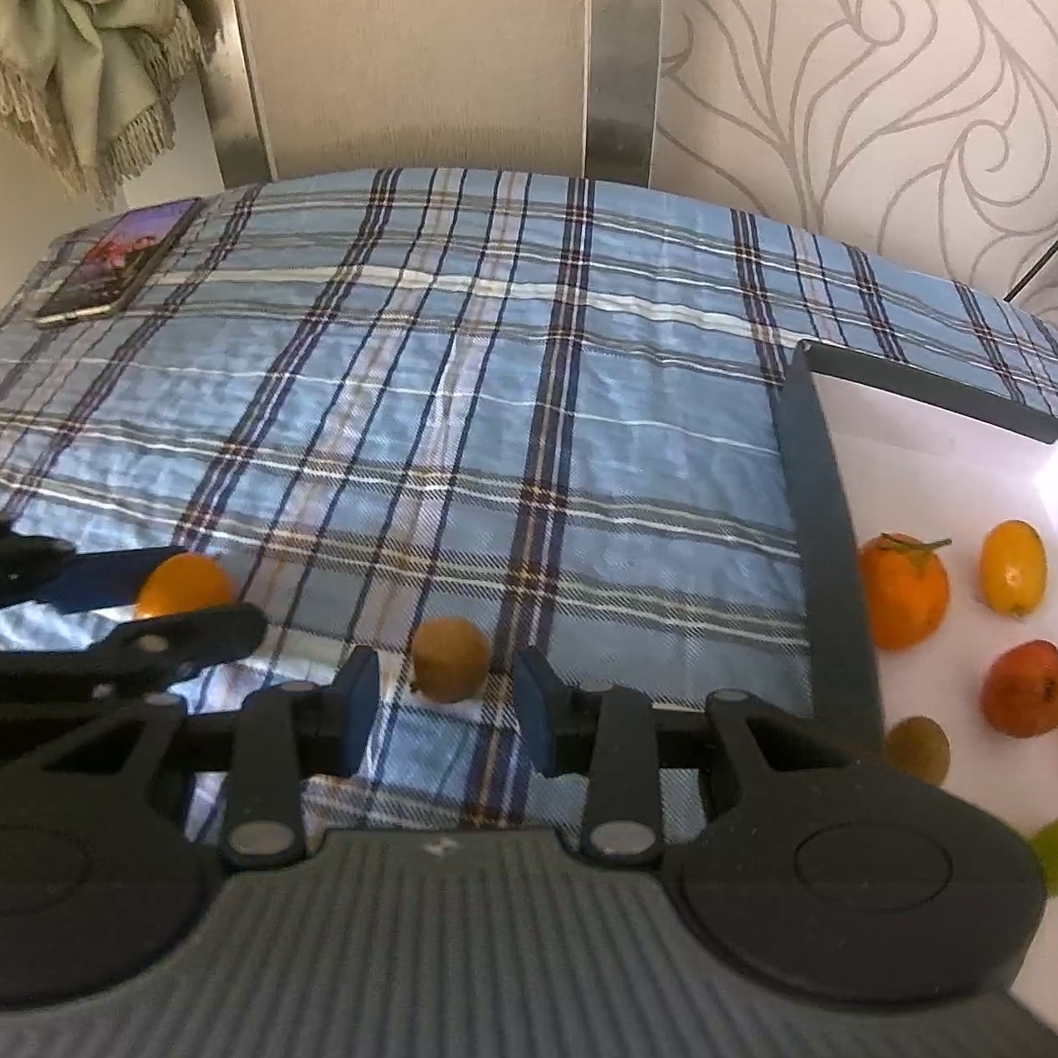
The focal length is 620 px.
Where is the brown fruit at 450,650 relative to the white tray at 920,470 in the image, left or right? left
if the fingers only open to 0.01 meters, is the brown fruit at 450,650 narrow enough for them? (Y/N) N
Is the brown fruit at 450,650 down or up from the white tray at 920,470 as it appears in the image? down
